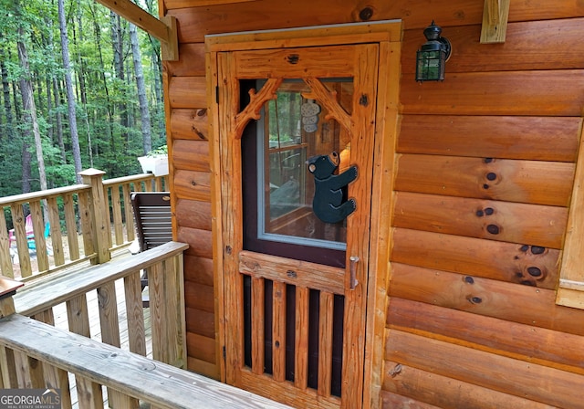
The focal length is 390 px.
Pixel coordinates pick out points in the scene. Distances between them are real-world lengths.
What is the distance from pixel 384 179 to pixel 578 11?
961 mm

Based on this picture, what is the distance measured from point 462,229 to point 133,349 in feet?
6.05

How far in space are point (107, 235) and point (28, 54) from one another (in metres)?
9.86

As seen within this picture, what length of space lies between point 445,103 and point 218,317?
1.79 metres

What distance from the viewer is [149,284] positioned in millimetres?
2344

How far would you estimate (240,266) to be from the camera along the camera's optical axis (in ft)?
7.64

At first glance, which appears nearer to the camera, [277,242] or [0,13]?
[277,242]

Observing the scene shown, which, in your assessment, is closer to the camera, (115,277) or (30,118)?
(115,277)

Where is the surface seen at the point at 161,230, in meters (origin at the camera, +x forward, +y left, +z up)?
(3.43, 1.13, -0.23)

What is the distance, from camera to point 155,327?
2.42 meters

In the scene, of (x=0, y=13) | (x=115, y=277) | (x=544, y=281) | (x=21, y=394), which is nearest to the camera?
(x=21, y=394)

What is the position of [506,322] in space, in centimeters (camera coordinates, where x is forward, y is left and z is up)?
(178, -97, -53)

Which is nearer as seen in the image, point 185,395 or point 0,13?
point 185,395

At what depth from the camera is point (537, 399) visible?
1.76 meters

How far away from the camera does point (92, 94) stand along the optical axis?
1400 cm

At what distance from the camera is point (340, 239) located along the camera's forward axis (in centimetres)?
208

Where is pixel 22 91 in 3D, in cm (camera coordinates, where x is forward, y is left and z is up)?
(1110, 759, 317)

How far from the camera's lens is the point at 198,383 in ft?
3.64

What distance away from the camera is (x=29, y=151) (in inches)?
465

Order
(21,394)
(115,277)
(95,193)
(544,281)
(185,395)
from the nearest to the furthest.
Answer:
(185,395)
(21,394)
(544,281)
(115,277)
(95,193)

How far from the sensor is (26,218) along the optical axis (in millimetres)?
10195

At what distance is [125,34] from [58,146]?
17.0 feet

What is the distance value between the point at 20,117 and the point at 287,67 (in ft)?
47.0
